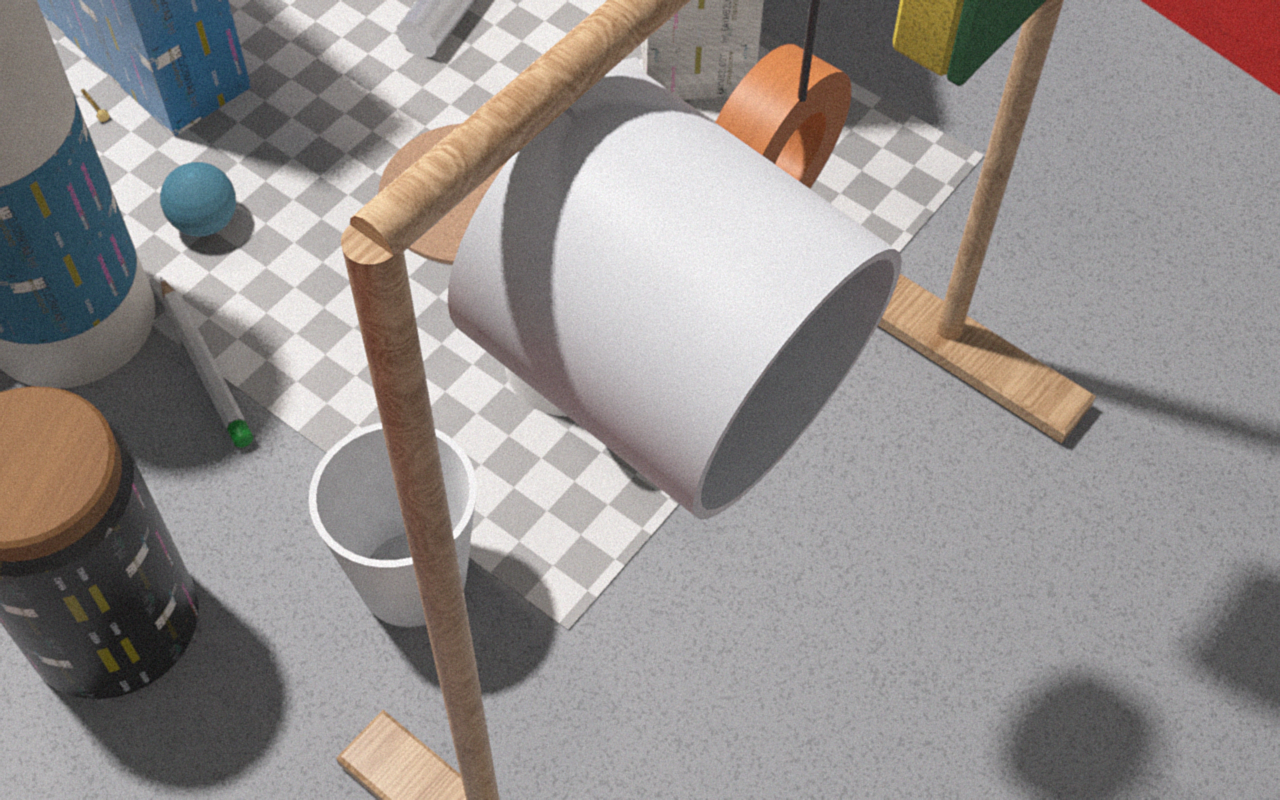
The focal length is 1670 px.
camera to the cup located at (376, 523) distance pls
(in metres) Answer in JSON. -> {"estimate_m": 0.792}
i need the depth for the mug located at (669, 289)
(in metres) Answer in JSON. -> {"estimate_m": 0.378}
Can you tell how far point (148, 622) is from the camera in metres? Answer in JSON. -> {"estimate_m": 0.728}
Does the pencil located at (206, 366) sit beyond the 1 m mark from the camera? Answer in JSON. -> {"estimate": false}
